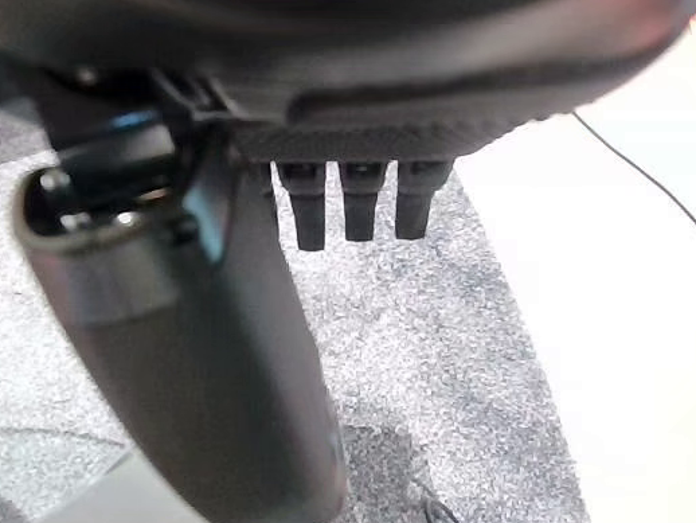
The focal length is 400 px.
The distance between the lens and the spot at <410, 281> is 521 millimeters.
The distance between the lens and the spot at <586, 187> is 594 millimeters.
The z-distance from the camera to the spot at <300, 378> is 78 millimeters.
